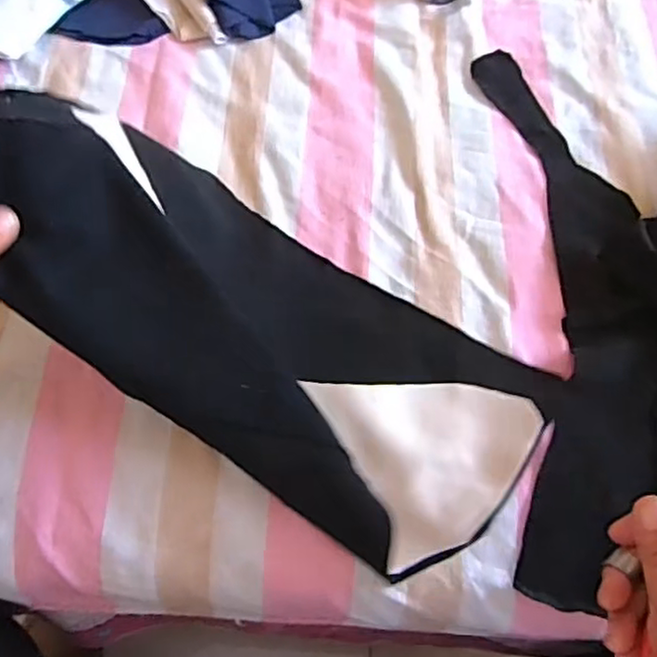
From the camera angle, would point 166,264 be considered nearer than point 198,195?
Yes

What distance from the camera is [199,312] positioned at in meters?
0.40

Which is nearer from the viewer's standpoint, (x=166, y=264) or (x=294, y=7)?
(x=166, y=264)

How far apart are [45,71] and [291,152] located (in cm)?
23.2

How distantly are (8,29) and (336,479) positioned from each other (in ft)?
1.57

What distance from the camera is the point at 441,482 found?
0.43 metres

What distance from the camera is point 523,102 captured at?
590 mm

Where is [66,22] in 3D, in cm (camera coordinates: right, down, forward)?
(-23.8, -27.7, 60.0)

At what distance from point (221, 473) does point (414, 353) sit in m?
0.15

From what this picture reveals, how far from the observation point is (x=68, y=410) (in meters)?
0.44

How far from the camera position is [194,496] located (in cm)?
42.8

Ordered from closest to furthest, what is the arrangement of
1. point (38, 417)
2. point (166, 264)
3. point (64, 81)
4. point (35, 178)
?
1. point (35, 178)
2. point (166, 264)
3. point (38, 417)
4. point (64, 81)

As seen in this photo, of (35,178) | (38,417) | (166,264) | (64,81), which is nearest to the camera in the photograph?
(35,178)

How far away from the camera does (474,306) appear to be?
48.5cm

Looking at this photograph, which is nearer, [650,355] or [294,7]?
[650,355]

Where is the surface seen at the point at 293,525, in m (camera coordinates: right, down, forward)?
(-0.023, 0.128, 0.424)

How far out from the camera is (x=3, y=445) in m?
0.43

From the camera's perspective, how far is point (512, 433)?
17.30 inches

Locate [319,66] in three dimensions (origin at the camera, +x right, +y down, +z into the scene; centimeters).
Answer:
(-0.9, -23.4, 59.8)

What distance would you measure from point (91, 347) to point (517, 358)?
0.930 feet

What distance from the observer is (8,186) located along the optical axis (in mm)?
350

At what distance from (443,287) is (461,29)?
0.29 meters

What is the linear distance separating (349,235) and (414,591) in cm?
25.9
